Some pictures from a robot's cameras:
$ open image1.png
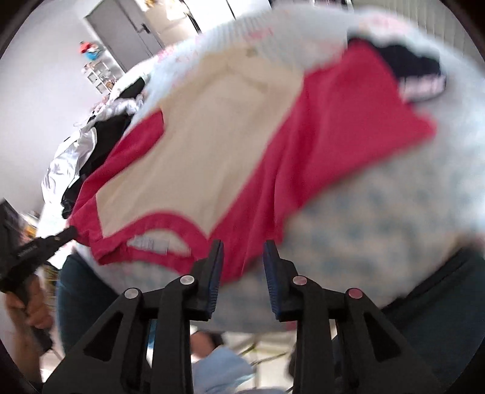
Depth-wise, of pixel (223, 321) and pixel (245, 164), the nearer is pixel (223, 321).
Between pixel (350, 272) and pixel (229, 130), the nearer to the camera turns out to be pixel (350, 272).
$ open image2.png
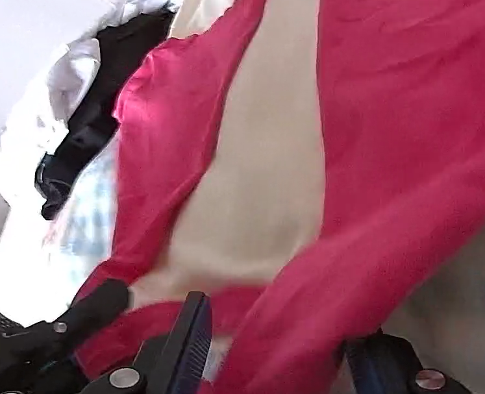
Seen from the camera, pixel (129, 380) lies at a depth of 78 millimeters.
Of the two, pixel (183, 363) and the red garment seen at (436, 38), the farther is the red garment seen at (436, 38).
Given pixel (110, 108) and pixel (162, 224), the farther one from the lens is pixel (110, 108).
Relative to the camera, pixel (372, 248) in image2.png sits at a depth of 114 millimeters.
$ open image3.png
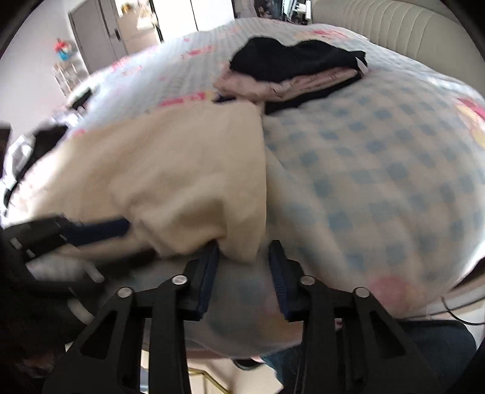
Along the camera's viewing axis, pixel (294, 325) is 103 millimeters out.
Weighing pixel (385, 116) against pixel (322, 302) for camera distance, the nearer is pixel (322, 302).
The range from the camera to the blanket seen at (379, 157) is 126 millimeters.
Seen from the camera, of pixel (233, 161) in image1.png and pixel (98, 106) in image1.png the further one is pixel (98, 106) in image1.png.
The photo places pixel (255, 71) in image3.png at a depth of 220 millimeters.
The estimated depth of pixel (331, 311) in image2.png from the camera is 107 millimeters.
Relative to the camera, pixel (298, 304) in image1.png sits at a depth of 66 millimeters.
